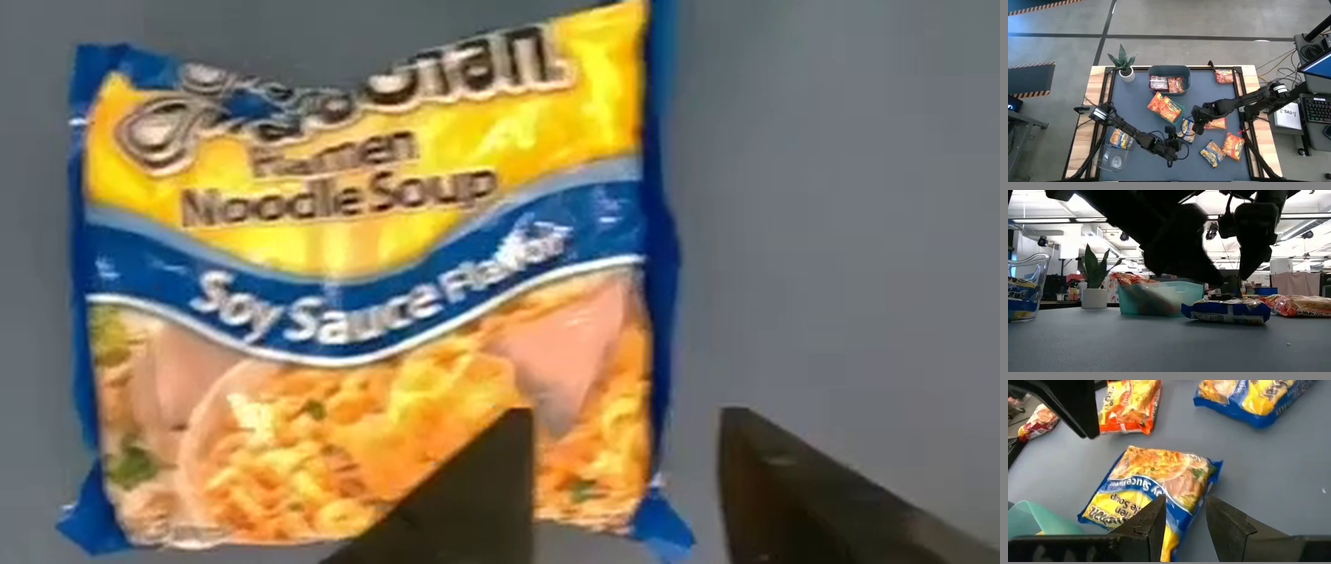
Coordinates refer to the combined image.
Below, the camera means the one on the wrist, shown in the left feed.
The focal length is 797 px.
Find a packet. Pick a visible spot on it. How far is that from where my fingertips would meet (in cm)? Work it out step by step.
Where the fingertips would meet: at (642, 451), depth ≈ 10.9 cm
Packet: at (378, 270), depth ≈ 15.8 cm
Forward = object depth - fingertip depth = 15.8 - 10.9 = 4.9 cm
Right of the fingertips ≈ -4.7 cm
Down from the fingertips ≈ -2.8 cm
Total distance = √(forward² + right² + down²) = √(4.9² + (-4.7)² + (-2.8)²) = 7.3 cm
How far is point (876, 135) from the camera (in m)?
0.174
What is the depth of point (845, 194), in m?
0.175
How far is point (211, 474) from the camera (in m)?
0.164
